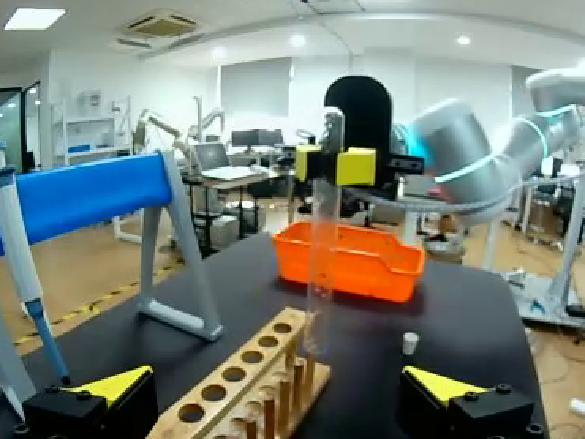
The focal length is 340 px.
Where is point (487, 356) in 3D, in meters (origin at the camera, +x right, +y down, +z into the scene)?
(0.298, 0.198, 0.414)

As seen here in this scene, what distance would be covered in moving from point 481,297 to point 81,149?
4.706 metres

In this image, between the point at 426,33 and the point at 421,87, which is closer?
the point at 426,33

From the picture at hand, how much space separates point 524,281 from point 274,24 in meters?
3.920

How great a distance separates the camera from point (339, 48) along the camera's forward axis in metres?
4.798

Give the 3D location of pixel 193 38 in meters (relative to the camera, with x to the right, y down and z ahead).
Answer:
(-1.383, -2.666, 4.227)

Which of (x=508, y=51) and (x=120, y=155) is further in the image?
(x=120, y=155)

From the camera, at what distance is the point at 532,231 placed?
155.64 inches

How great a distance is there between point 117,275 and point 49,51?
11.998 feet

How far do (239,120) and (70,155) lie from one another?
3.343 metres

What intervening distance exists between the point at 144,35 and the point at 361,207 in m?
3.716

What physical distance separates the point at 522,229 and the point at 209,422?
5112 millimetres

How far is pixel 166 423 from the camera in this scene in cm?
20.6

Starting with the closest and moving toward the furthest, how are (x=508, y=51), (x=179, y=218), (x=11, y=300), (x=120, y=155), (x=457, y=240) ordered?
1. (x=179, y=218)
2. (x=11, y=300)
3. (x=457, y=240)
4. (x=508, y=51)
5. (x=120, y=155)

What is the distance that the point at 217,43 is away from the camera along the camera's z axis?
14.456 ft

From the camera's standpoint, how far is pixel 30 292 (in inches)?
8.46

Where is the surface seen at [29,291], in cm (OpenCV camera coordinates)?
(-22.1, 5.5, 21.4)

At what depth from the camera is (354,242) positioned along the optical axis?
2.399ft

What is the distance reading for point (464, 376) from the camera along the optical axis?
377 mm

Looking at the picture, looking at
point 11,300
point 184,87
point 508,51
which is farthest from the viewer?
point 184,87

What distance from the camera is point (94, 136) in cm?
419.9

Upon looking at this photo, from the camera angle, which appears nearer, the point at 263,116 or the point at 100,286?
the point at 100,286

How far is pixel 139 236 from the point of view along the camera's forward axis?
3224 millimetres
